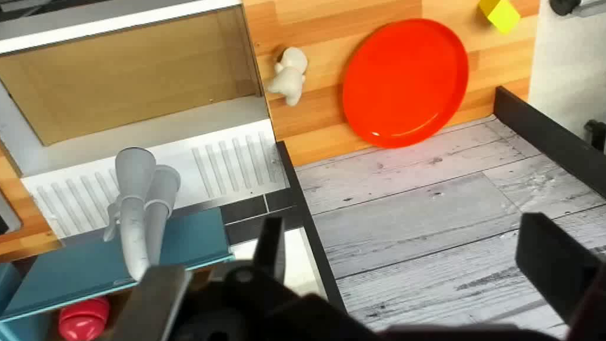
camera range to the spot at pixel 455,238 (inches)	18.1
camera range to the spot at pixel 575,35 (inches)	41.1
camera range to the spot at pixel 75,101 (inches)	24.9
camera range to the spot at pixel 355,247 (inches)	18.9
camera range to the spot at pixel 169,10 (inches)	20.6
